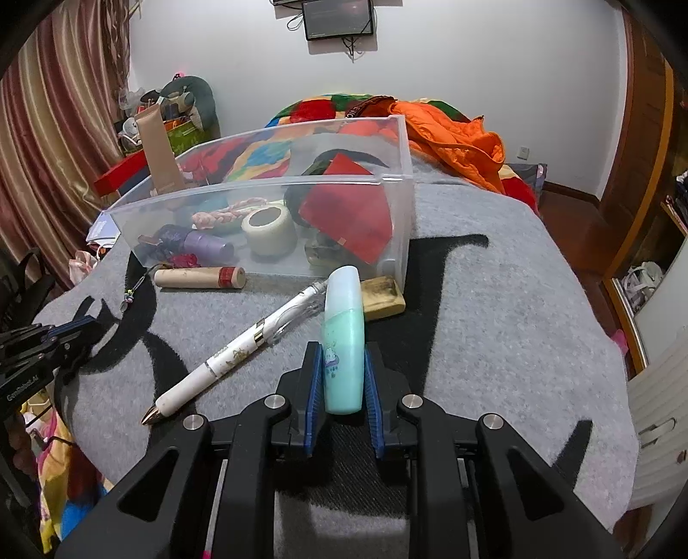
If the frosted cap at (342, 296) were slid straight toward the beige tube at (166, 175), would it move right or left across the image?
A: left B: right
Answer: A
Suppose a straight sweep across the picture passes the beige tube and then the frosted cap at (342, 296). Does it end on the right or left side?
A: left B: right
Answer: B
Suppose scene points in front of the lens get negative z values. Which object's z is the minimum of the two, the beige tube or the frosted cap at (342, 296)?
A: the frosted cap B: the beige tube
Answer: B
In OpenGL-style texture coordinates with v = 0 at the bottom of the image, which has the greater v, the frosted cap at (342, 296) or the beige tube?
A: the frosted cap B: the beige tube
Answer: B
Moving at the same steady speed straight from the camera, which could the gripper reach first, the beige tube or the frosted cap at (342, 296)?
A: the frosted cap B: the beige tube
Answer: A
